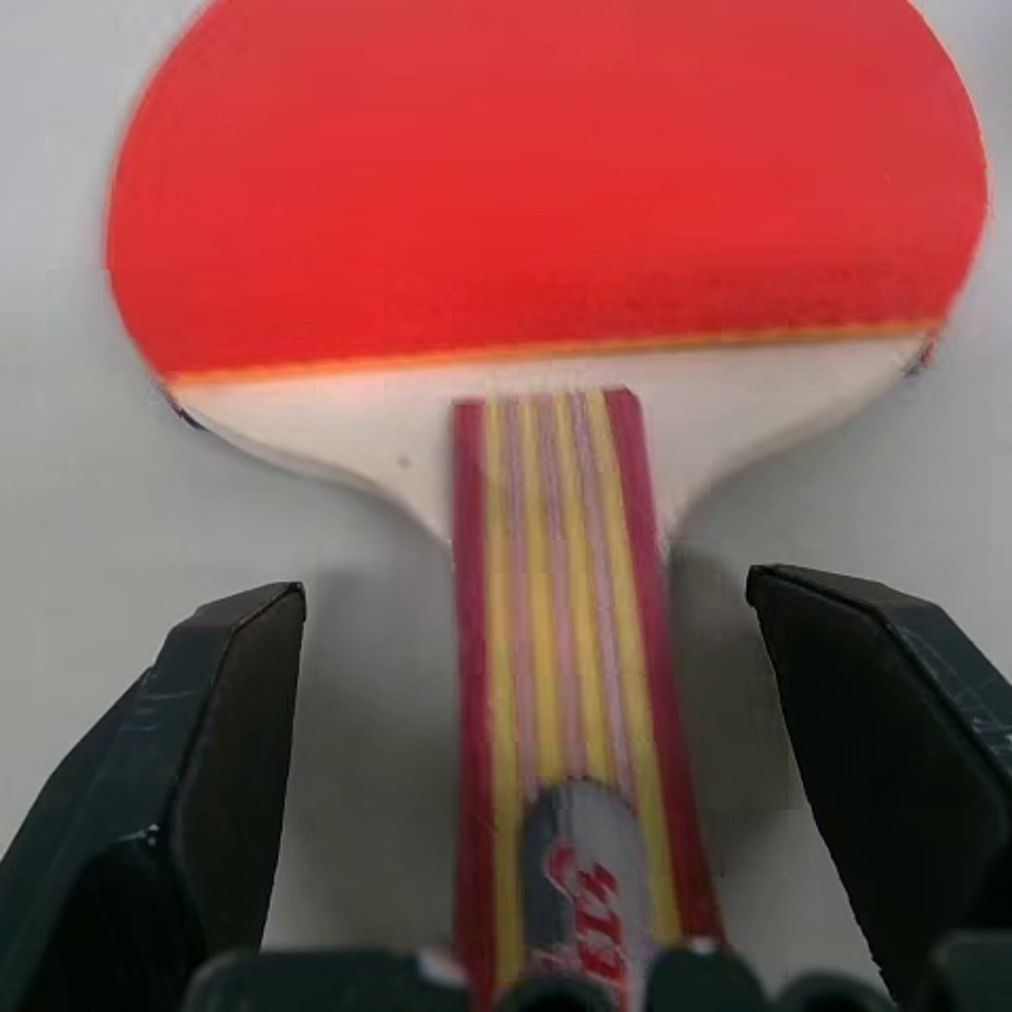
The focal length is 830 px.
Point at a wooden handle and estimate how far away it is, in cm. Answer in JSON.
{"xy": [585, 873], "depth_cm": 8.1}
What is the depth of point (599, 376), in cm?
11.5
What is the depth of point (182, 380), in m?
0.123
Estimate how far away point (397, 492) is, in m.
0.110
